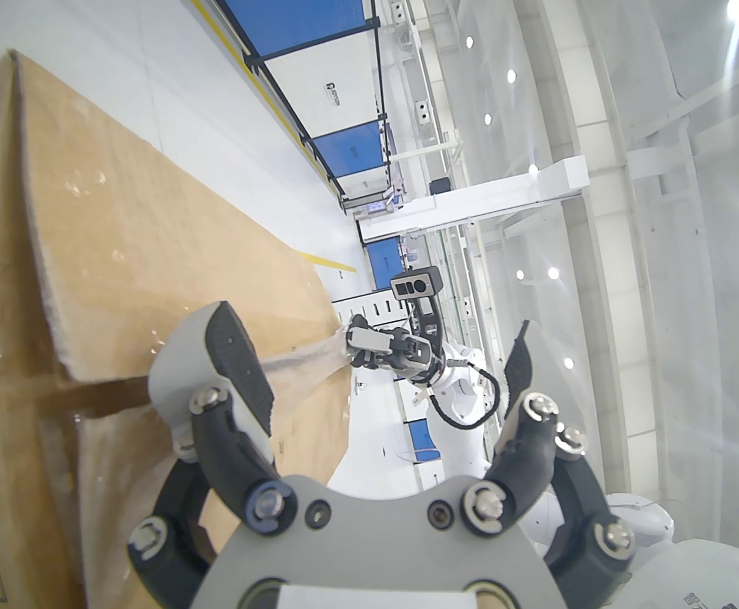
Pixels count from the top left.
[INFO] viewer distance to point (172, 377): 0.3 ft
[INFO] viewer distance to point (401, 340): 1.1 ft
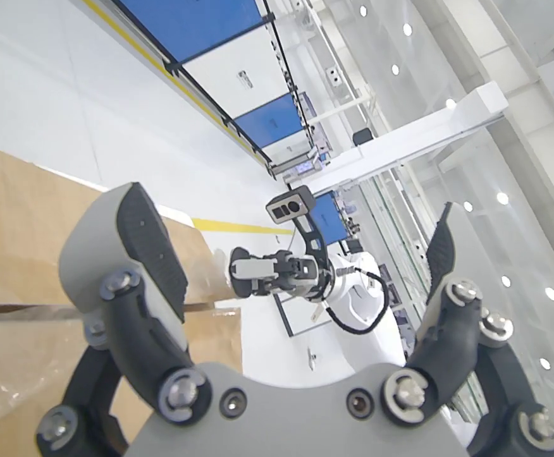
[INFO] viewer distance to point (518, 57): 13.6 ft
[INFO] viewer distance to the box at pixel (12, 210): 0.7 ft
